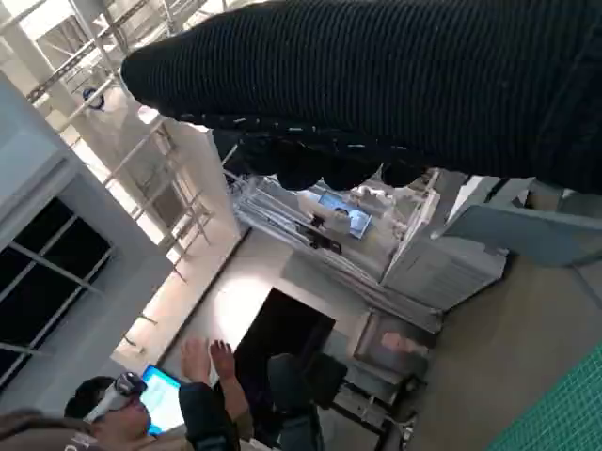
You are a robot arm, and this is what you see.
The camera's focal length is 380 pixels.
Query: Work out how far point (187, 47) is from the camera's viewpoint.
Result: 0.080 m
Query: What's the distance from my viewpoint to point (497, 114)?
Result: 0.059 m
